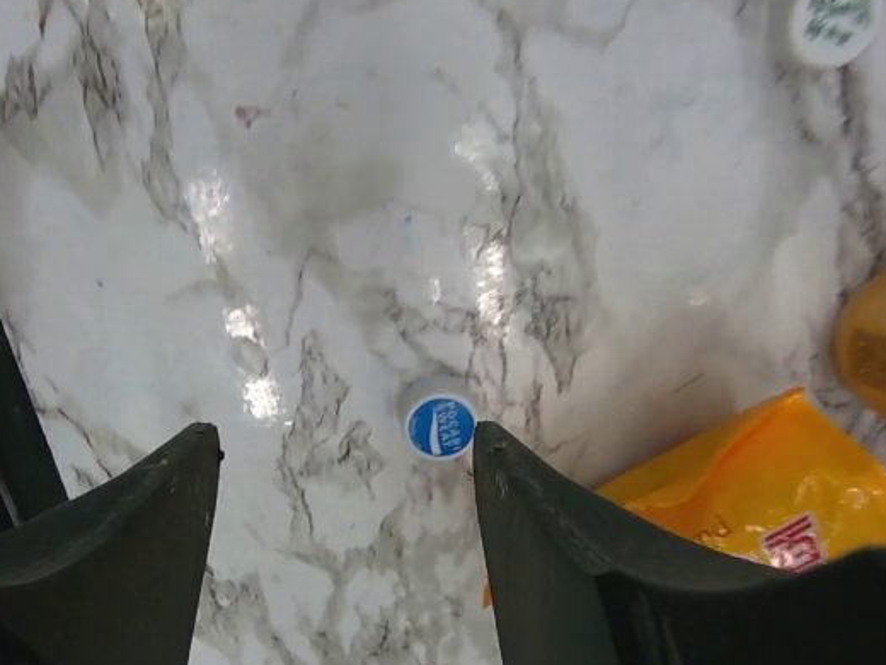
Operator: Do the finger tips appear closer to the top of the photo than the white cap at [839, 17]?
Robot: no
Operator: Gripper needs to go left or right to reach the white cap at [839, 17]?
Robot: right
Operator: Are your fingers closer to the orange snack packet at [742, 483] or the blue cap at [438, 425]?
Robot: the blue cap
